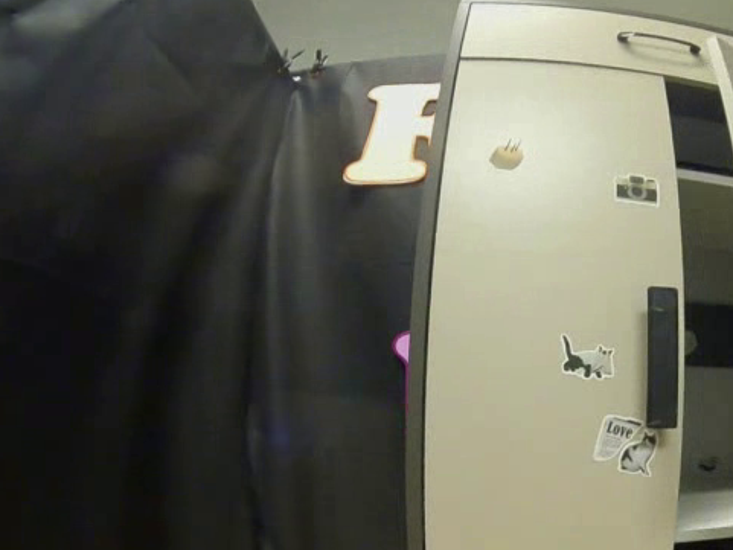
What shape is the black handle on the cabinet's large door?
It is a tall, narrow rectangle.

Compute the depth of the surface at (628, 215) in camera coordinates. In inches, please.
17 inches

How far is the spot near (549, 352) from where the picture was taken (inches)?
16 inches

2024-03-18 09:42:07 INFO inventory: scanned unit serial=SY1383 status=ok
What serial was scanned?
Serial SY1383

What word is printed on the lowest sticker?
The lowest sticker has the word "Love" on it.

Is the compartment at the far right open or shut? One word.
Open

